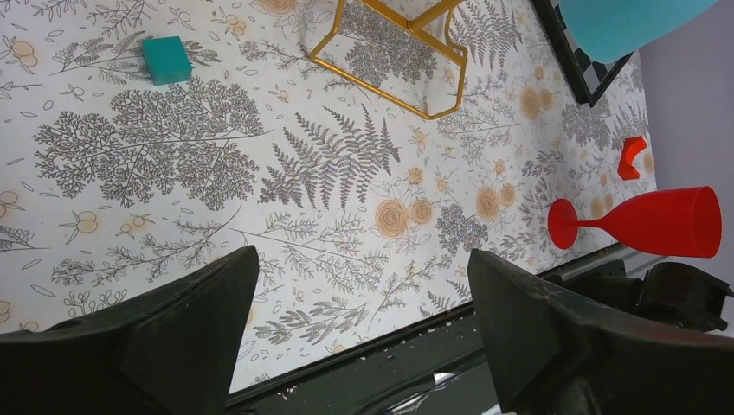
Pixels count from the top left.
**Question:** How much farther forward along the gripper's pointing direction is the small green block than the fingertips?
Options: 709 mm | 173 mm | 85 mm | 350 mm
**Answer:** 173 mm

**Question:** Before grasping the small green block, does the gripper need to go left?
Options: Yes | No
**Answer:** Yes

